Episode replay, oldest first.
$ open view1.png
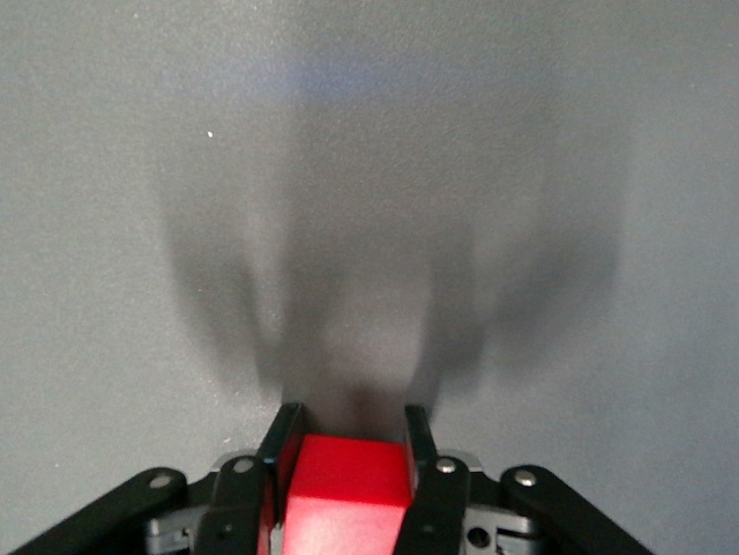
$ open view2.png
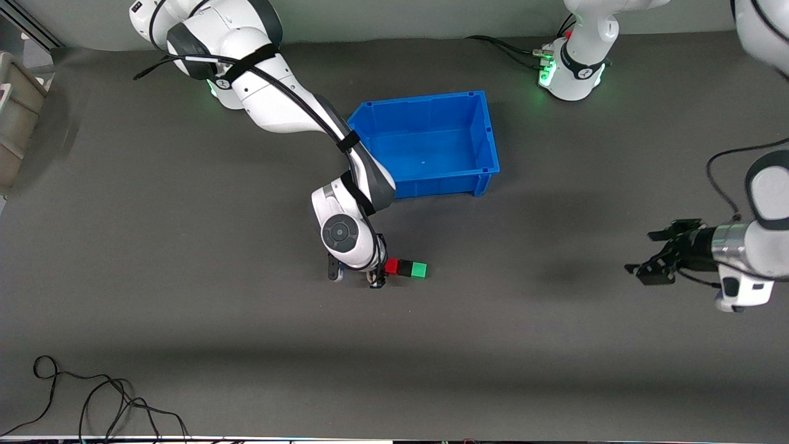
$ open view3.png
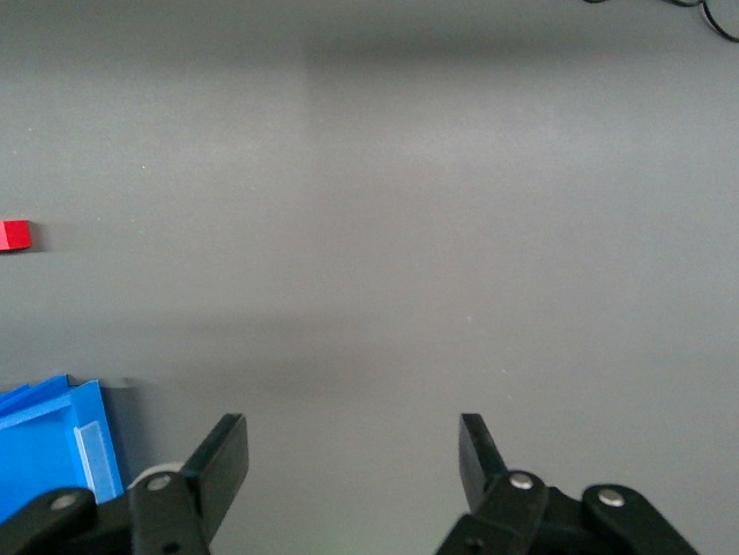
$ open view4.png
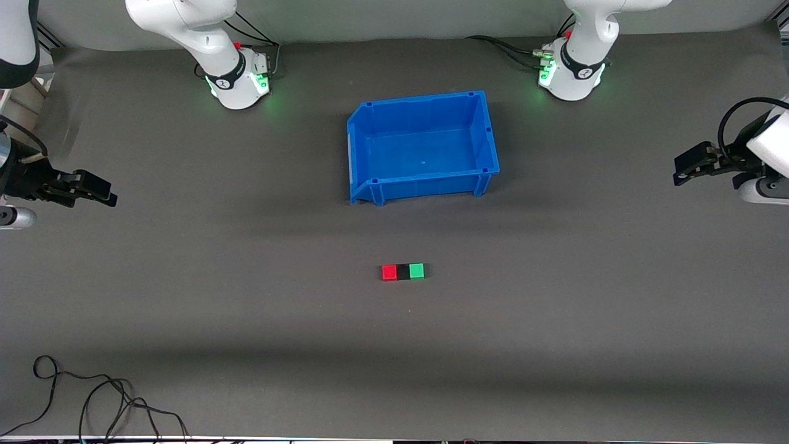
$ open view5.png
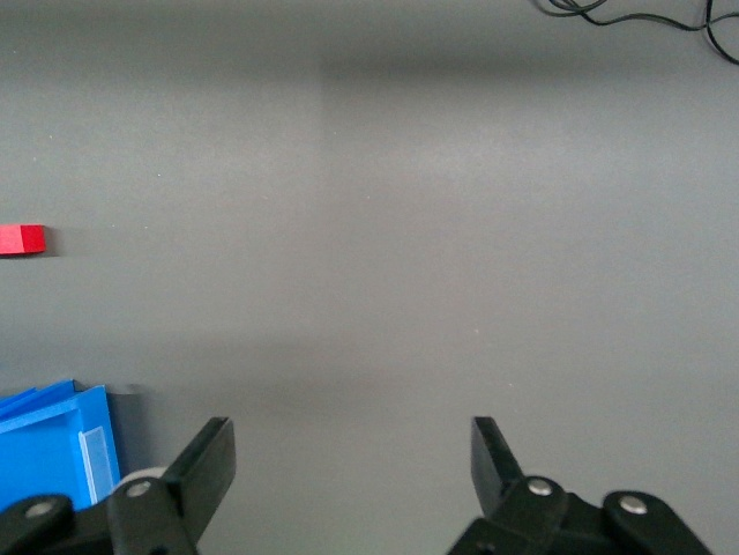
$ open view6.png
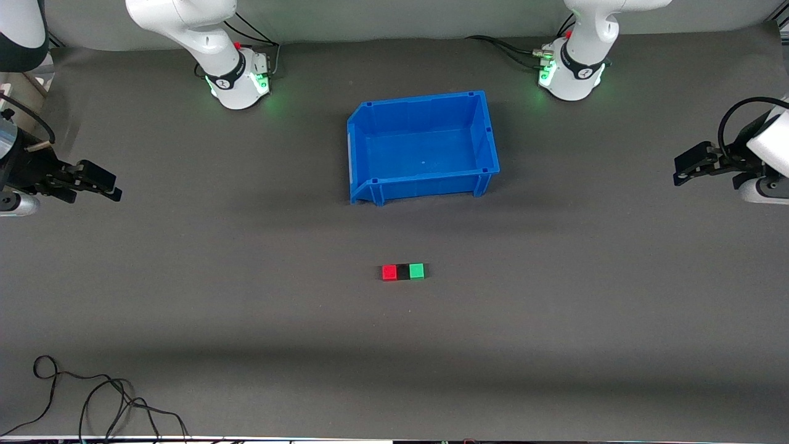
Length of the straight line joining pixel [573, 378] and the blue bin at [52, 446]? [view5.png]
That's roughly 73.4 centimeters.
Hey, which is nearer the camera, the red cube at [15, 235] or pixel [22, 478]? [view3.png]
The red cube at [15, 235] sits closer.
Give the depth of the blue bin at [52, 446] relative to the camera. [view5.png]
Its depth is about 63.4 centimeters.
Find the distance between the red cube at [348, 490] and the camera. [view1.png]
Looks like 12.3 centimeters.
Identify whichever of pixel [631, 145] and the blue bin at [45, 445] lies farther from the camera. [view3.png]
The blue bin at [45, 445] is further.
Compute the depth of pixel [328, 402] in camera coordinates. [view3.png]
I'd estimate 61.6 centimeters.
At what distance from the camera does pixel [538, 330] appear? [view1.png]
Around 15.3 centimeters.
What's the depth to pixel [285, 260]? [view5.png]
Pixel [285, 260] sits about 58.2 centimeters away.
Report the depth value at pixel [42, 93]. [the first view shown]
12.4 centimeters or so.
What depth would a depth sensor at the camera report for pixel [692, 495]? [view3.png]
62.2 centimeters or so.
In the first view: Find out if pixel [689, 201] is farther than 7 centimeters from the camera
yes
